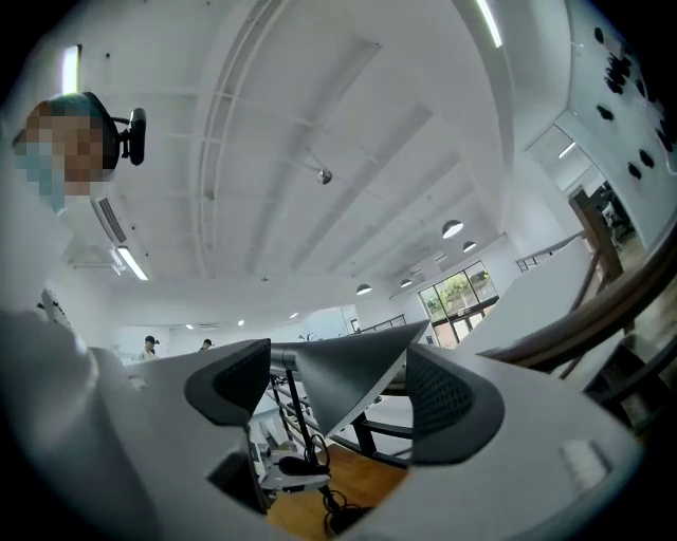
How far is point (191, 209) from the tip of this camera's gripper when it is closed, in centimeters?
356.0

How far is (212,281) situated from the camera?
14.178ft

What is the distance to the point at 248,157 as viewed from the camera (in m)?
2.09

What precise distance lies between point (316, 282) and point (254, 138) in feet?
16.27

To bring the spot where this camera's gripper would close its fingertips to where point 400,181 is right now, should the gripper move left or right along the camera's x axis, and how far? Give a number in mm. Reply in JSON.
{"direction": "right", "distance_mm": 1539}

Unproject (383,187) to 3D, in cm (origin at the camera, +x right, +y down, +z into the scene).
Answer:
(113.2, -187.6, 347.3)

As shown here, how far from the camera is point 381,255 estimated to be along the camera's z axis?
572.1 cm

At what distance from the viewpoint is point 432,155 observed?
2.84 meters

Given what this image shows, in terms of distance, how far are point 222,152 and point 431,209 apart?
200.83 inches

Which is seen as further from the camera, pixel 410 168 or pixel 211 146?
pixel 410 168

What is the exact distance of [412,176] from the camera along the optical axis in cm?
329.5

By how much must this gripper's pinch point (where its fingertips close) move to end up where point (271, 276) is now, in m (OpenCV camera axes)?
(-2.221, 0.282, 5.210)

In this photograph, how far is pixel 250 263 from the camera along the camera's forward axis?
175.31 inches

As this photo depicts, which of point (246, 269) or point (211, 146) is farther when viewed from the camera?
point (246, 269)

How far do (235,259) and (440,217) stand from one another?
6.31 m

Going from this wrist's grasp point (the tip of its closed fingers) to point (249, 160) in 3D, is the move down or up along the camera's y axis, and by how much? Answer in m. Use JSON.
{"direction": "up", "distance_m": 1.789}

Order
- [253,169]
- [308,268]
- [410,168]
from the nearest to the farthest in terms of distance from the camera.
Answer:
[253,169], [410,168], [308,268]

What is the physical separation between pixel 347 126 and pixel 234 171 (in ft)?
6.67

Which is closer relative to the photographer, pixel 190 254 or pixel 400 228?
pixel 190 254

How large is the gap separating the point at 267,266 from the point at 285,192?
266.0 centimetres

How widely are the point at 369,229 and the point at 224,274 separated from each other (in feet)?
15.23

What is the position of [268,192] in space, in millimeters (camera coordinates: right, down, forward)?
(-1305, -1434, 2806)

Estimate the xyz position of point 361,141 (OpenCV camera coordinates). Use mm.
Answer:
(464, -2276, 2437)

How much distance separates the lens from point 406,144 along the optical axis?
2.60 meters

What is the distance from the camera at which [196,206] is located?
7.374 ft

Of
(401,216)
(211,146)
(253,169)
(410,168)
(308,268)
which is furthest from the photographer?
(308,268)

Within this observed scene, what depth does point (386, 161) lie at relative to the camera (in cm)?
291.5
